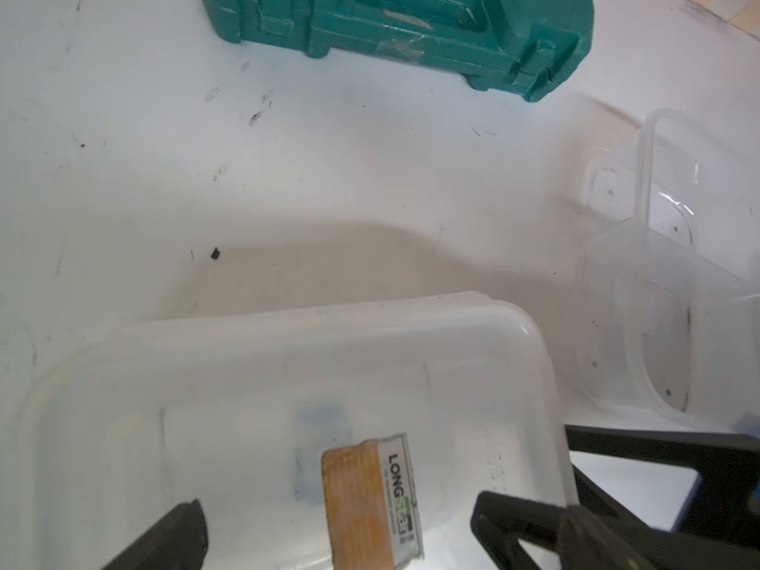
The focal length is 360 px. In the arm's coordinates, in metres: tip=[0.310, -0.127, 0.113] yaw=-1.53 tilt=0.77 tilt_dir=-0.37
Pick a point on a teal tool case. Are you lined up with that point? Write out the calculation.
Teal tool case: at (513, 40)
Where the gripper would land if lowered vertically: (310, 468)
Gap right in the picture ≈ 0.103 m
Gap up in the picture ≈ 0.231 m
Picture right, in the arm's axes = (cos(yaw), sin(yaw)) = (cos(-1.53), sin(-1.53)) = (0.041, -0.999)
Picture up, in the arm's axes = (-sin(yaw), cos(yaw)) = (0.999, 0.041)
Move = gap right × picture right + gap up × picture up = 0.103 × (0.041, -0.999) + 0.231 × (0.999, 0.041) = (0.235, -0.093) m
Goal = tip + move = (0.310, -0.127) + (0.235, -0.093) = (0.545, -0.220) m
Distance to move = √(0.235² + (-0.093)²) = 0.253 m
Lined up (within 0.02 m)? 0.253 ≥ 0.02, so no
